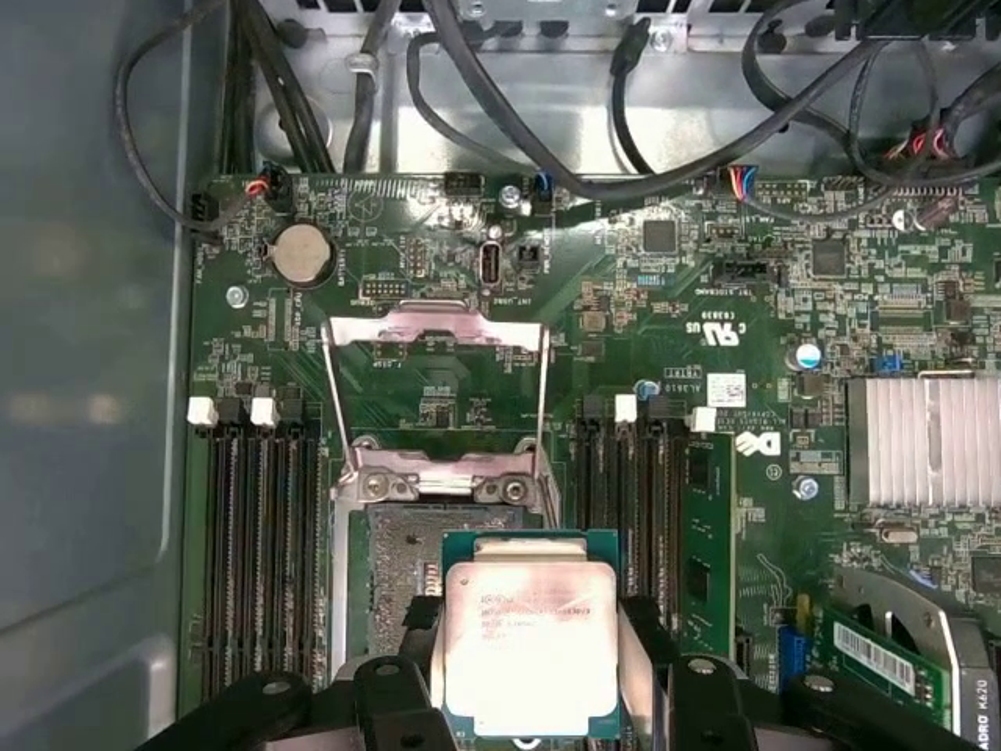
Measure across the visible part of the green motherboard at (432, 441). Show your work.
Actual size ≈ 22.3 cm
Edges: (190, 441), (848, 441)
Apparent size = 848 - 190 = 658 px
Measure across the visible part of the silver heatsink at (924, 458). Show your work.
Actual size ≈ 4.1 cm
Edges: (924, 379), (924, 507)
Apparent size = 507 - 379 = 128 px
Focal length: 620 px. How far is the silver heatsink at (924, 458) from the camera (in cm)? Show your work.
Distance from the camera = focal length * actual size / apparent size = 620 * 4.1 / 128 = 19.9 cm
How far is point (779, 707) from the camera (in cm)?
10.7
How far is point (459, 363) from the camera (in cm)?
21.2
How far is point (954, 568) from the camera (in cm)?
20.5
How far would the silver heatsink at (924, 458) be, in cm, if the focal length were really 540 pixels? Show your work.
Distance from the camera = focal length * actual size / apparent size = 540 * 4.1 / 128 = 17.3 cm
